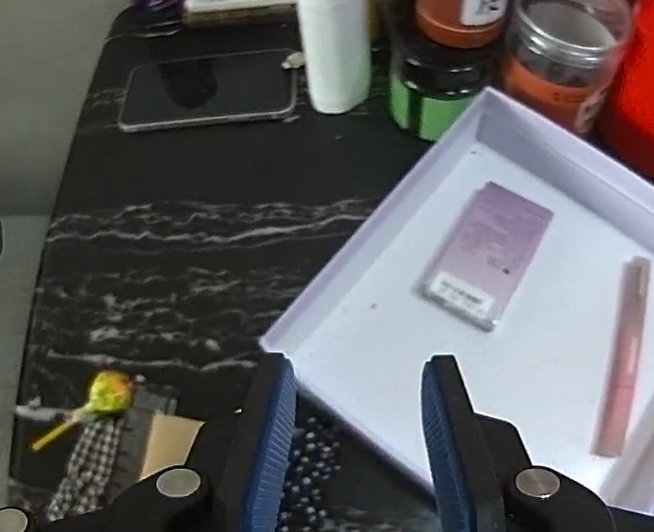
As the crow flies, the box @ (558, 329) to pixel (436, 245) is 95 mm.
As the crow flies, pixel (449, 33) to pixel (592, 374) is 229 mm.
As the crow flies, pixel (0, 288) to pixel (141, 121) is 430 mm.
